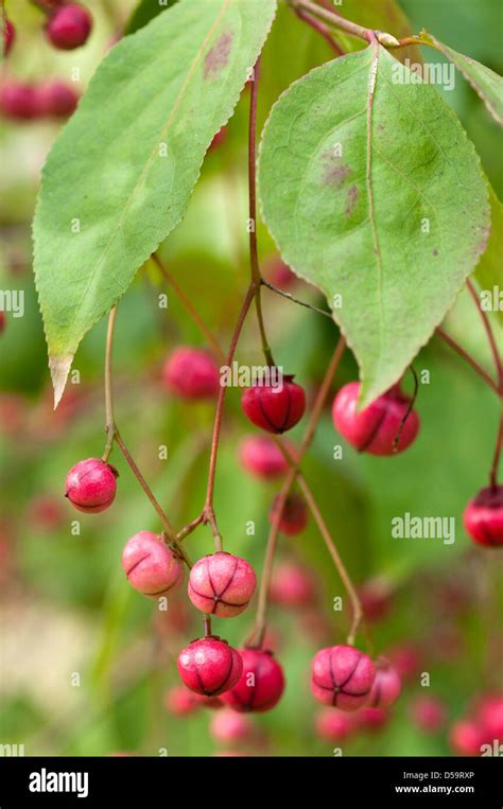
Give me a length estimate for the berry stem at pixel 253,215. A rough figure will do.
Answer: 2 inches
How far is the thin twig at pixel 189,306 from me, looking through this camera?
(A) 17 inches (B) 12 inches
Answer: (B) 12 inches
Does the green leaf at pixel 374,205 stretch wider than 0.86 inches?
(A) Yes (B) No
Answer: (A) Yes
